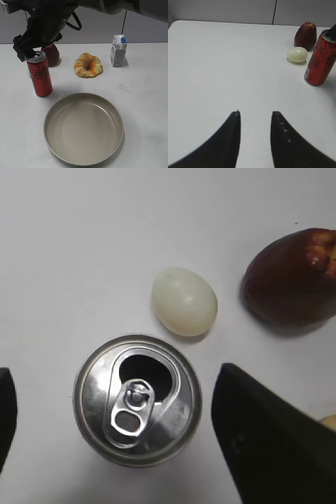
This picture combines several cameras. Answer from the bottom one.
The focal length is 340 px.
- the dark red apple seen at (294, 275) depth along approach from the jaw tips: 10 centimeters.
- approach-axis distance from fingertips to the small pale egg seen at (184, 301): 11 centimeters.
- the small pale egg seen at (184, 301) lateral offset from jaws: Right: 5 centimeters.
